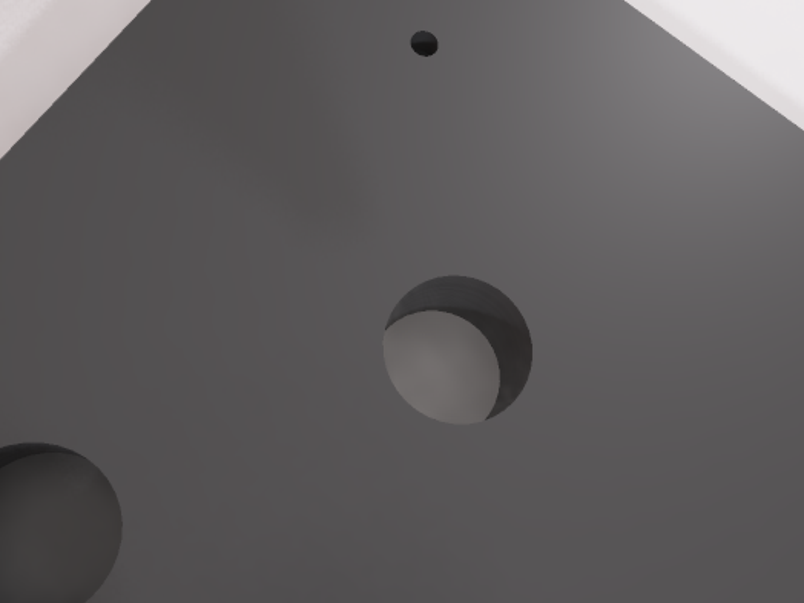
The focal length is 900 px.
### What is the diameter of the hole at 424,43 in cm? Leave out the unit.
0.6

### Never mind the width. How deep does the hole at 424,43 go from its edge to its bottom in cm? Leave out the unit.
0.7

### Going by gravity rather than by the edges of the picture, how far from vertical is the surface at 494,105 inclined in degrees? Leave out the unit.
90

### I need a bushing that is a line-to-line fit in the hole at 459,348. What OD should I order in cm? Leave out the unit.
3.0

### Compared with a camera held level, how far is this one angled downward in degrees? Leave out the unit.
72

